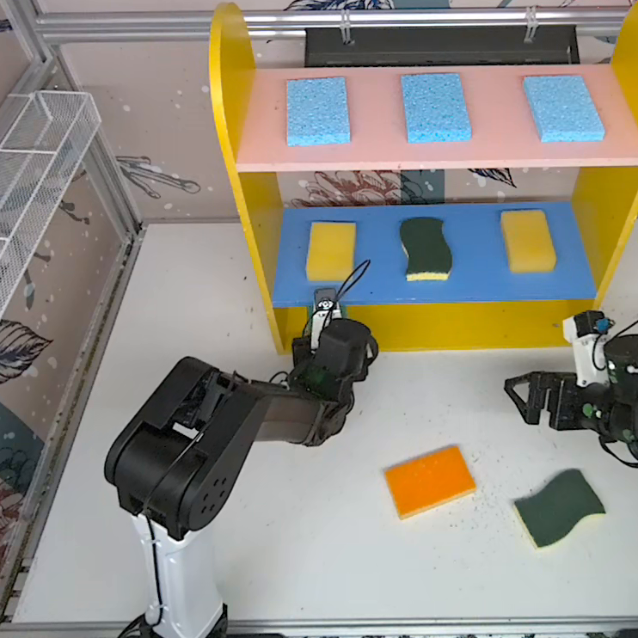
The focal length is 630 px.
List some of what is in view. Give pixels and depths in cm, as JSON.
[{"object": "yellow sponge on scourers", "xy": [530, 243], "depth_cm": 97.5}, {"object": "orange topped sponge", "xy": [420, 484], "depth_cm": 88.0}, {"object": "yellow shelf unit", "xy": [399, 276], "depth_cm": 95.4}, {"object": "white wire mesh basket", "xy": [30, 176], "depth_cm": 86.4}]
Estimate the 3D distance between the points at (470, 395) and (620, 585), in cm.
32.8
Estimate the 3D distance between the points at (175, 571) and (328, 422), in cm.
23.8
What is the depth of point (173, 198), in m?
1.225
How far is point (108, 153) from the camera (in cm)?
114.5
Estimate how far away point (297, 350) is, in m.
0.905
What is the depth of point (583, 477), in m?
0.883
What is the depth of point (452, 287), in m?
0.953
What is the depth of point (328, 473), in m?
0.903
